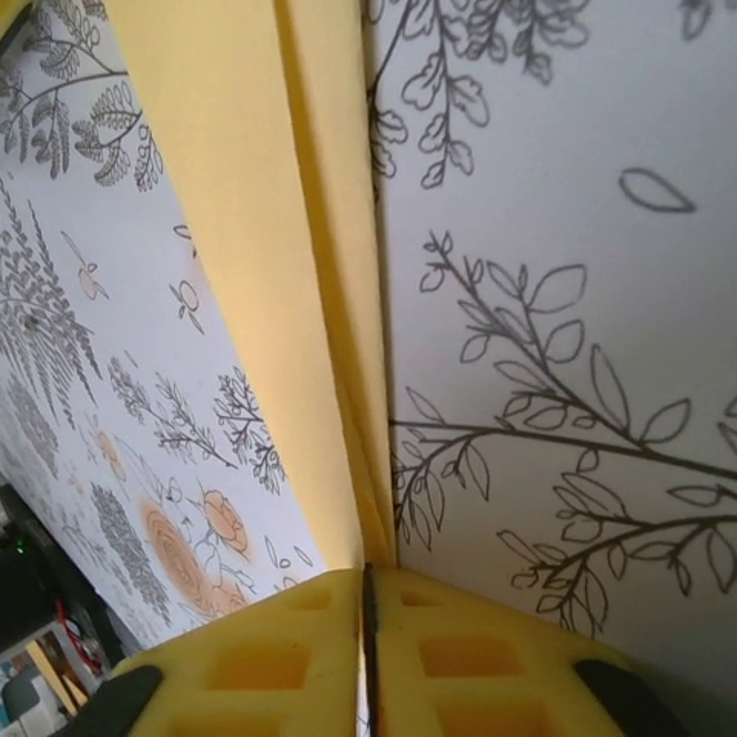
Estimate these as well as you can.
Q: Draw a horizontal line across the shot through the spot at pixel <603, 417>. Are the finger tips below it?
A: yes
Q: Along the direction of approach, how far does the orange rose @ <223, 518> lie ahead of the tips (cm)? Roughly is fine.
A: 4
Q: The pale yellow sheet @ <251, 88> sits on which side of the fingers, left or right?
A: left
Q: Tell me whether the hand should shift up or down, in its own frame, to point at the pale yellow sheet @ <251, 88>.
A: up
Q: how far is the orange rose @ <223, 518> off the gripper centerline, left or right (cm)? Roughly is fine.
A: left 3
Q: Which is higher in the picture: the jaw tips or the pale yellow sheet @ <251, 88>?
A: the pale yellow sheet @ <251, 88>
